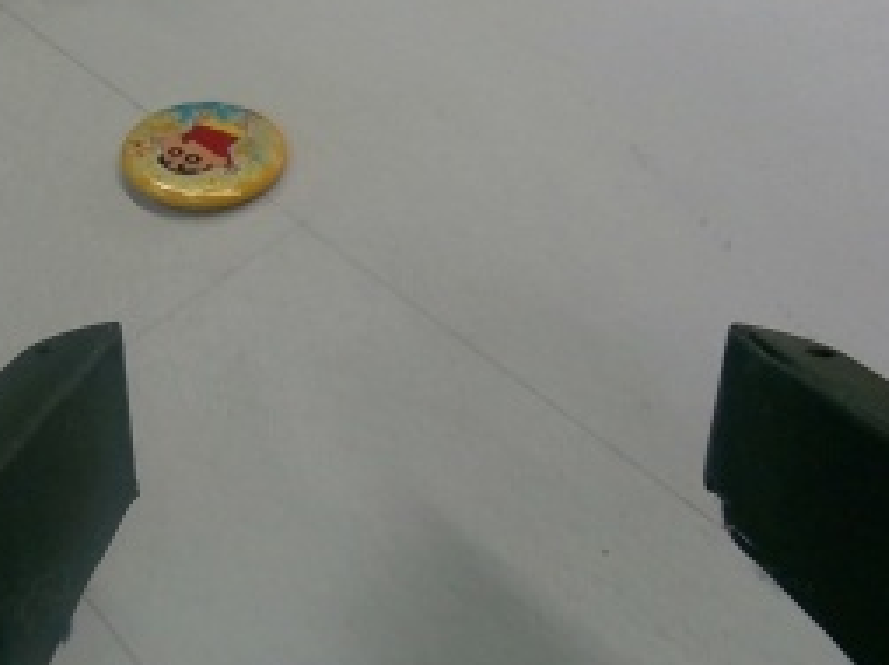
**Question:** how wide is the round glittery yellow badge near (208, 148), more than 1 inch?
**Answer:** Yep

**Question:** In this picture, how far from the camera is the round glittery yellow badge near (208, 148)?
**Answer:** 0.202 metres

